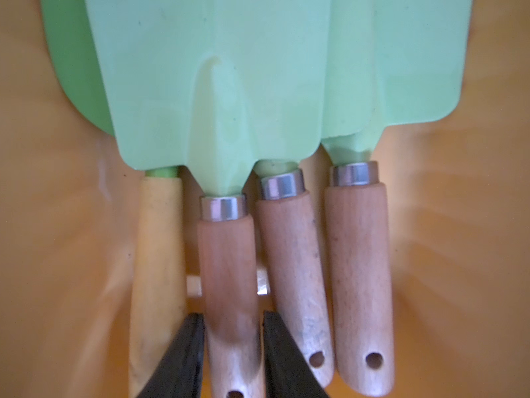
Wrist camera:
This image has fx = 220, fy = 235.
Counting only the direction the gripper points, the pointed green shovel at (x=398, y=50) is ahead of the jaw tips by 0.03 m.
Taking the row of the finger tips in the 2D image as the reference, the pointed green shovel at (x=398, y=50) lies above it.
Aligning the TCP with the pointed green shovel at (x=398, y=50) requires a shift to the right.
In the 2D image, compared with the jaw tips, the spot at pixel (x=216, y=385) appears lower.
